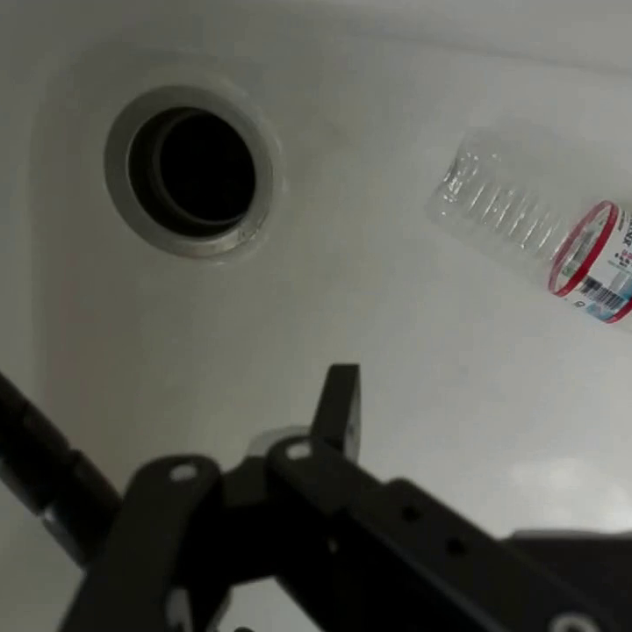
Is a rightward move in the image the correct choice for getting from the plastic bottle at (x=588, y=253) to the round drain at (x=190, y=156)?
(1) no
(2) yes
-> 1
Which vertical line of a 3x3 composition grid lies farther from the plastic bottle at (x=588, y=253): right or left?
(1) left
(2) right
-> 1
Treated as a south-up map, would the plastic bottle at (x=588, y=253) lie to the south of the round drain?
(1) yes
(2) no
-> 2
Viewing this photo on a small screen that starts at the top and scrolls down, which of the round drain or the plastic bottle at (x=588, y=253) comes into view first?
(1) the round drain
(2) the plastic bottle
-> 1
